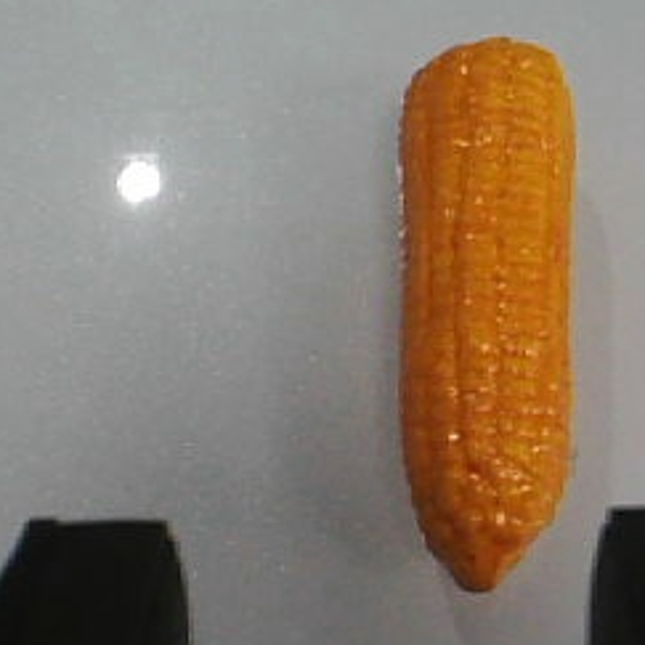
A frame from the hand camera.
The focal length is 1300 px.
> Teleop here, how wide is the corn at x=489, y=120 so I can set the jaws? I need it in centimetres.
3.7 centimetres.
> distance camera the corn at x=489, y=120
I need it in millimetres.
314 millimetres.
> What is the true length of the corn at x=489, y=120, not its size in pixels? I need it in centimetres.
13.2 centimetres.
